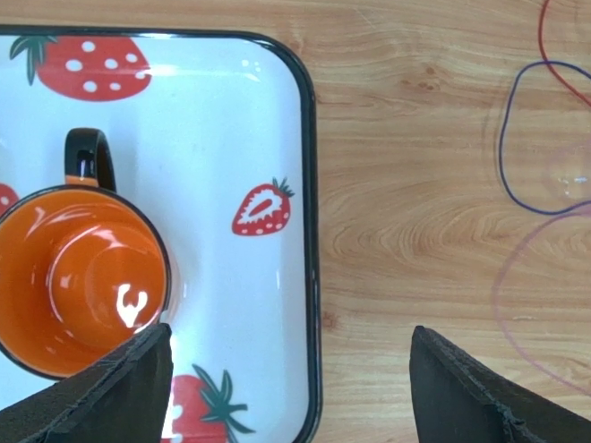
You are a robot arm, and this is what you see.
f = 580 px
Which side of the image should the orange mug at (73, 277) move toward to become horizontally centred?
right
Within the camera frame, is the orange mug at (73, 277) situated up or down from the white strawberry tray at (312, 210)?
down
The white strawberry tray at (312, 210) is the target. Which way does the orange mug at (73, 277) have to move in the image to reach it, right or left?
right
Would moving the gripper ahead by 9 centimetres leave its fingertips short of the orange mug at (73, 277)? Write 1 for yes and 0 for no.
1
